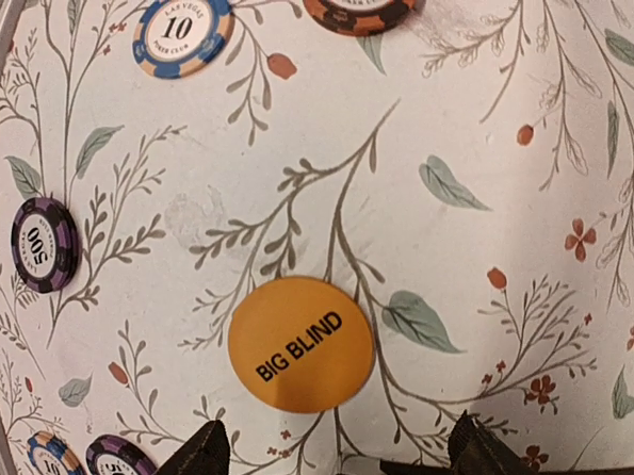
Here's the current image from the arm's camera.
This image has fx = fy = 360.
camera view, up or down, to get the fingers pointed at the orange disc
up
camera view, up or down, to get the fingers pointed at the blue-edged chip at (x=180, y=34)
up
gripper to the orange disc: go left or go right?
left
So is the blue-edged chip at (x=180, y=34) left of the fingers, or right of them?
left
